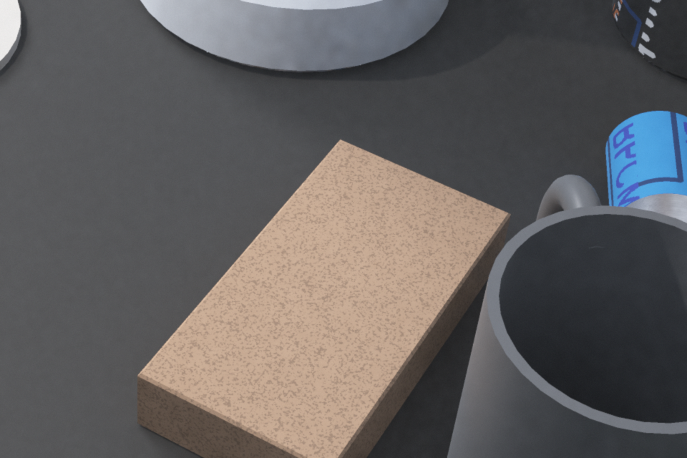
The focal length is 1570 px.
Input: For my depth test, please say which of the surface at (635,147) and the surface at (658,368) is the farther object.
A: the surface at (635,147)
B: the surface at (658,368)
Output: A: the surface at (635,147)
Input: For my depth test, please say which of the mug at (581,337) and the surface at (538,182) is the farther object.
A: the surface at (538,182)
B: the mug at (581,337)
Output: A: the surface at (538,182)
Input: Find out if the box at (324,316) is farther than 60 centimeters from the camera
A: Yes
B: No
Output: B: No
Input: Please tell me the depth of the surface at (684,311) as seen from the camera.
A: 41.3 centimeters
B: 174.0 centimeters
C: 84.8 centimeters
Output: A: 41.3 centimeters
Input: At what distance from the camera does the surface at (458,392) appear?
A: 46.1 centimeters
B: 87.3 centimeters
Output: A: 46.1 centimeters
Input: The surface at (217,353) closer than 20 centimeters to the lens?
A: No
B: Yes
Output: A: No
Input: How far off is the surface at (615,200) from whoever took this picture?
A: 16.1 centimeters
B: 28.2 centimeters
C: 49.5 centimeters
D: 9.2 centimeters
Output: C: 49.5 centimeters
